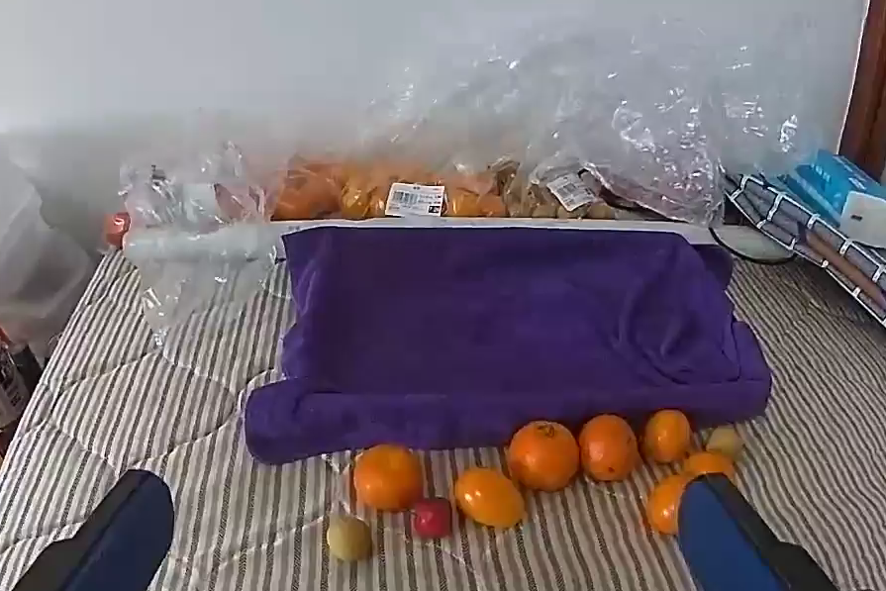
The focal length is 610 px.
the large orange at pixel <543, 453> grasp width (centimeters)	4.3
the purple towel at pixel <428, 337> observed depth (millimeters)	464
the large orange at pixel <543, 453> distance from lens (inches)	13.5
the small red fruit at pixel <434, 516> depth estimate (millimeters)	324
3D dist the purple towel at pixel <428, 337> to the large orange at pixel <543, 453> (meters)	0.151
